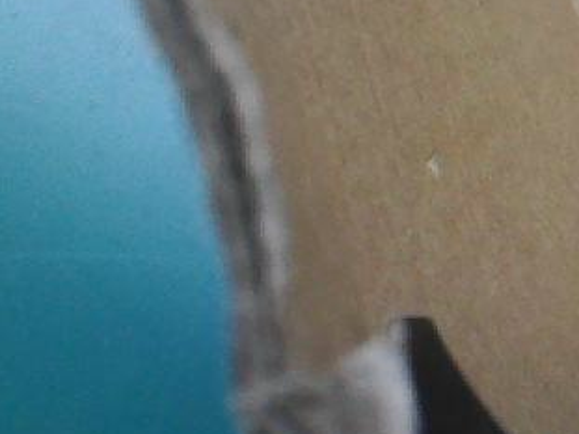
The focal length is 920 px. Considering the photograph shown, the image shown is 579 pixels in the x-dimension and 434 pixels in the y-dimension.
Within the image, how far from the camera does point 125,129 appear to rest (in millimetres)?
369

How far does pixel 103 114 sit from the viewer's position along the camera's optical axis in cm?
37.2

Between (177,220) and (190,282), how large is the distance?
0.02 m

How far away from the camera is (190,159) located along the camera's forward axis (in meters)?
0.36

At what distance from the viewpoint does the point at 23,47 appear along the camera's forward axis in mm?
382

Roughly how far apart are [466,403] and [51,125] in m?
0.31

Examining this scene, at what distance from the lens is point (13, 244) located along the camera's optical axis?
1.233 ft

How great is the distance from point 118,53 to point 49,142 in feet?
0.15

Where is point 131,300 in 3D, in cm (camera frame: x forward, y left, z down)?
(36.4, 6.0, 3.2)

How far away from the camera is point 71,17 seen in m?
0.38

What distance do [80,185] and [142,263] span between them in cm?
4.0

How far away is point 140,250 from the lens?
36.4 cm

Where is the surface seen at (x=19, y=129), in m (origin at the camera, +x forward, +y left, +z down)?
(0.379, 0.108, -0.036)

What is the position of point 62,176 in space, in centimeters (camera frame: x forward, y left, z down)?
(37.4, 8.9, -1.7)

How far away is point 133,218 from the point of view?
0.37 m

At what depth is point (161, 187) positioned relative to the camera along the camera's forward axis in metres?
0.36

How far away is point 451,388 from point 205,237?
26.6 centimetres
